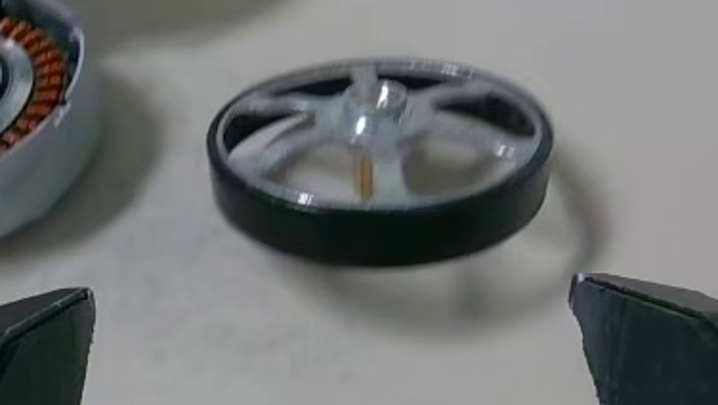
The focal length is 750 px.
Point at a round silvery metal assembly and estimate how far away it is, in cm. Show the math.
Pixel: (359, 163)
Opposite edges: (211, 162), (549, 162)
Apparent size = 549 − 211 = 338 px
Actual size ≈ 7.7 cm
Distance from the camera = focal length × actual size / apparent size = 750 × 7.7 / 338 = 17.1 cm
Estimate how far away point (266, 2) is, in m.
0.258
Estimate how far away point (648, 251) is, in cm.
18.6
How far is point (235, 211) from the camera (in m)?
0.172
